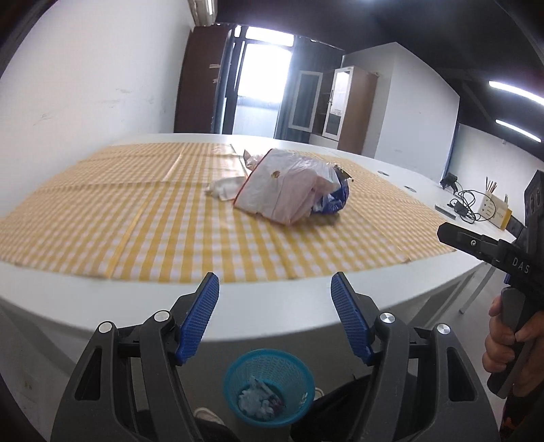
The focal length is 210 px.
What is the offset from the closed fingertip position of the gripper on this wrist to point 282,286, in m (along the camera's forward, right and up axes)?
(0.063, 0.007, -0.023)

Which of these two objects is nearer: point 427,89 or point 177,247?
point 177,247

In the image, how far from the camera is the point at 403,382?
0.042m

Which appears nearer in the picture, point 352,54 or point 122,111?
point 122,111

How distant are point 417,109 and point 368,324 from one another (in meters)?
3.170

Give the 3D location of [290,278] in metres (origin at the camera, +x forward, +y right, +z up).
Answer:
(0.205, 0.015, -0.053)

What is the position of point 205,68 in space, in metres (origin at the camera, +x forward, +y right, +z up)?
(1.754, -0.778, 1.751)

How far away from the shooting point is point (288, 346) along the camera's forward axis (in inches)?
6.23

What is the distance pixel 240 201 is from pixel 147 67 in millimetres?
1373

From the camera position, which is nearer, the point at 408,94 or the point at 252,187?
the point at 252,187

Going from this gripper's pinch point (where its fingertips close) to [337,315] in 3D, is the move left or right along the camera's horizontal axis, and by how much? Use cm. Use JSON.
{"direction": "right", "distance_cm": 5.6}

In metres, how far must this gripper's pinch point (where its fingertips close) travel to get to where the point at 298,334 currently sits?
0.062

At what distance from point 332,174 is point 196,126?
7.578 ft

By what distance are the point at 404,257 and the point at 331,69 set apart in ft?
12.143

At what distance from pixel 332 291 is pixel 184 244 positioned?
0.172m

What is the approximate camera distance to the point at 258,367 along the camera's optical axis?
596mm

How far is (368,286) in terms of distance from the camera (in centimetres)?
20.9

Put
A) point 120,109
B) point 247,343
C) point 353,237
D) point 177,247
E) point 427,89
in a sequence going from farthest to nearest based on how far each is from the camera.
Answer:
point 427,89
point 120,109
point 353,237
point 177,247
point 247,343

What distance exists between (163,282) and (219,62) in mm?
2509

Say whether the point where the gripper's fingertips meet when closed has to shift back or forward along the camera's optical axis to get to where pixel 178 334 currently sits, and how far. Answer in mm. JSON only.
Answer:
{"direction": "back", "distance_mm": 60}

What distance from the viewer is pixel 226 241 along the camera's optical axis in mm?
240

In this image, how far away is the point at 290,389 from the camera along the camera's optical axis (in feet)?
1.891

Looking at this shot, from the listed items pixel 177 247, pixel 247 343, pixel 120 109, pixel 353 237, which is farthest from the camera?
pixel 120 109

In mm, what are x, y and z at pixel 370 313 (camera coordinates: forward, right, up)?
(81, 43, -39)

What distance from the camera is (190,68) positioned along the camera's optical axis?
67.30 inches

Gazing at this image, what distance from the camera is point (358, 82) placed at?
200.7 centimetres

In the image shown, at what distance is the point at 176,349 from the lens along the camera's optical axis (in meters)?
0.063
